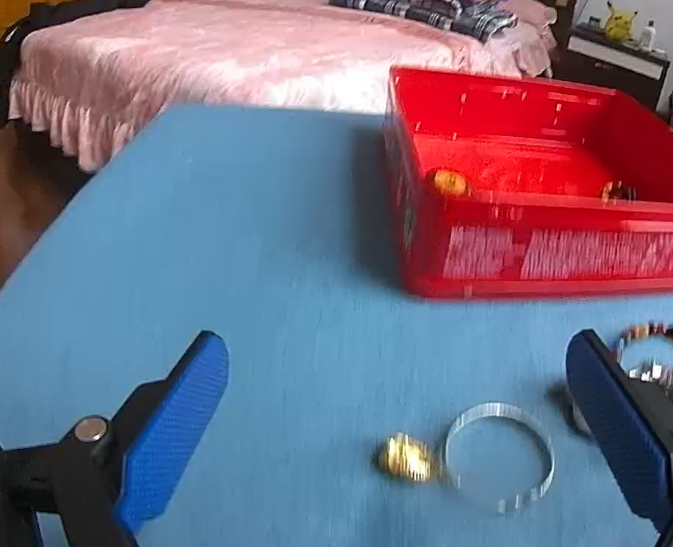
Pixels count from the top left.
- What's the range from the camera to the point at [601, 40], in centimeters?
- 151.9 centimeters or so.
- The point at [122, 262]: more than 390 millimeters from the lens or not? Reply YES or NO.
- NO
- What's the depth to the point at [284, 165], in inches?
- The point at [284, 165] sits about 14.0 inches away.
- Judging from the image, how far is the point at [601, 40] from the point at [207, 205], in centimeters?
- Best guess: 195.7 centimeters.
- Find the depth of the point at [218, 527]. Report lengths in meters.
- It's roughly 0.146 meters from the lens.
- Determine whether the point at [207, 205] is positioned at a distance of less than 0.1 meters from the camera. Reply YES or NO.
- NO
